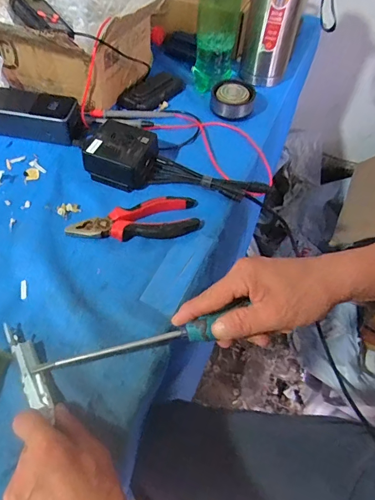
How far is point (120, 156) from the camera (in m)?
0.508
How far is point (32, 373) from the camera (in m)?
0.366
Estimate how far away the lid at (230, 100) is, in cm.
62.3
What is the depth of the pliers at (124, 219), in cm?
47.9
